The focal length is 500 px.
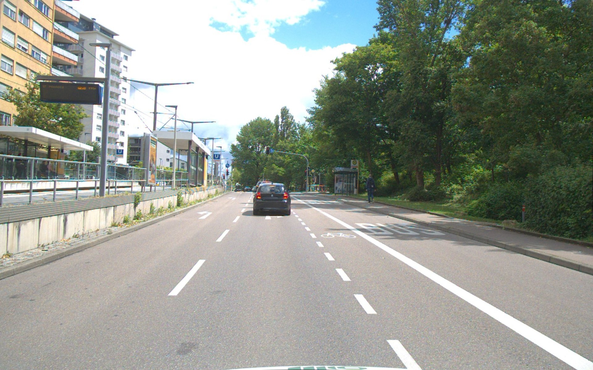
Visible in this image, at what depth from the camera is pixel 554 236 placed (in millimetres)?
13482

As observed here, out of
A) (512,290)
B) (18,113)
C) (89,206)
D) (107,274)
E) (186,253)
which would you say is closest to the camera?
(512,290)

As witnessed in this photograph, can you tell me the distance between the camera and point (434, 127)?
34380 millimetres

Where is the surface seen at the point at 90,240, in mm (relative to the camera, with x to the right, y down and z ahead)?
(-4961, 1311, 11736)

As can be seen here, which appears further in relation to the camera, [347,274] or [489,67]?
[489,67]

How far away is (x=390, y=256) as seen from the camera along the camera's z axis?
34.0ft

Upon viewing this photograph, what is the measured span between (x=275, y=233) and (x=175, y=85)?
34.3 metres

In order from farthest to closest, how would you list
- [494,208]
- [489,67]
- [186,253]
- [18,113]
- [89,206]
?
[18,113] > [494,208] > [489,67] > [89,206] > [186,253]

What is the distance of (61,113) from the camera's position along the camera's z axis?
51.4m

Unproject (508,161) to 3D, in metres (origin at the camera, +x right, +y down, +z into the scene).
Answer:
(6.83, -0.65, 16.47)

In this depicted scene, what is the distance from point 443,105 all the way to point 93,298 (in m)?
28.9

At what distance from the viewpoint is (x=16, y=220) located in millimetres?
9010

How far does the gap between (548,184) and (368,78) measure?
35139mm

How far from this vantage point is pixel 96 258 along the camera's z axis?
9658mm

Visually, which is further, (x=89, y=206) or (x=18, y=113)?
(x=18, y=113)

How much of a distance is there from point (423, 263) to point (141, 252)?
19.1 ft

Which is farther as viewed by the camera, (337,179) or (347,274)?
(337,179)

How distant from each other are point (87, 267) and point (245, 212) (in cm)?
1555

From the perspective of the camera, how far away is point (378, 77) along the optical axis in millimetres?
45787

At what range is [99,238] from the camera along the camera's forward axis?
1219 cm

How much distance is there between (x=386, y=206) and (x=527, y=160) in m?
15.4

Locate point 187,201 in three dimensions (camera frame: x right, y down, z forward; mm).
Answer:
(-6391, 1023, 27900)

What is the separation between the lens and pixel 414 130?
32.5m
